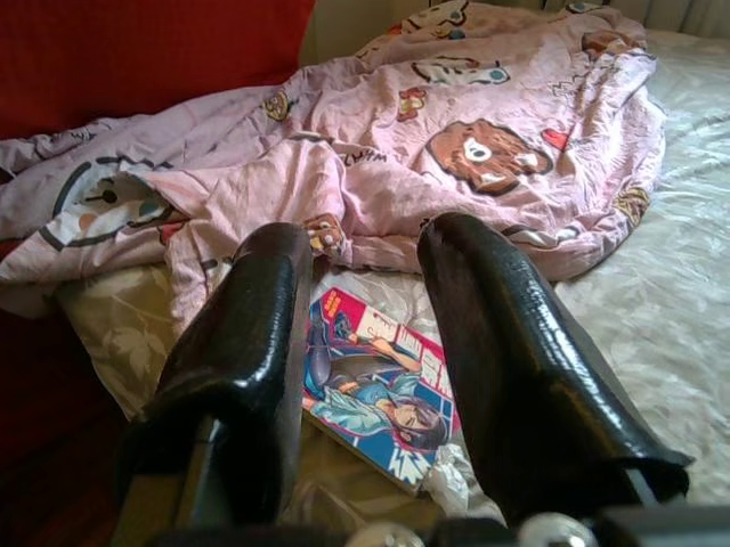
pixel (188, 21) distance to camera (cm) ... 72.0
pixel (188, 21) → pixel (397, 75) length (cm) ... 42.0
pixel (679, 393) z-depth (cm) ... 46.0
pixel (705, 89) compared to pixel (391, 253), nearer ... pixel (391, 253)
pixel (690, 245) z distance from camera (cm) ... 62.0
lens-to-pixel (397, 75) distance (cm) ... 95.8
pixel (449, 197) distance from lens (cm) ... 58.9
